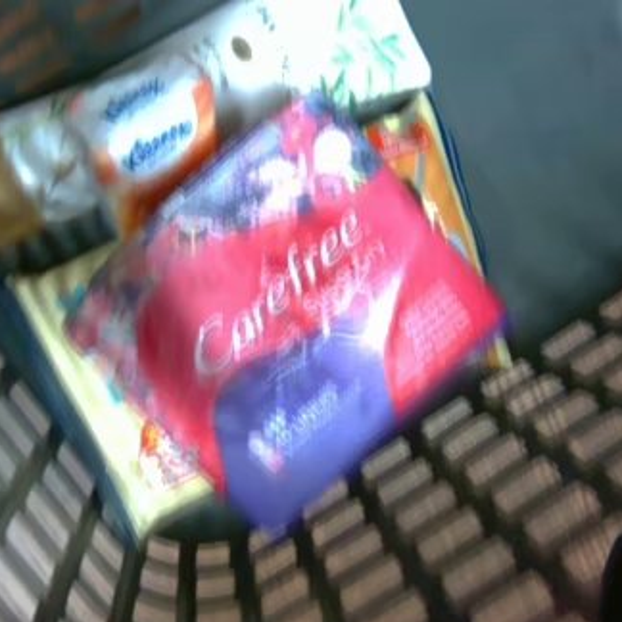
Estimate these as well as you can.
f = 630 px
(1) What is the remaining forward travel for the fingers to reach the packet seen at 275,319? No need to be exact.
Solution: 13 cm
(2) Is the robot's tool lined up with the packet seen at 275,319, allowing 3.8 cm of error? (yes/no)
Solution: yes
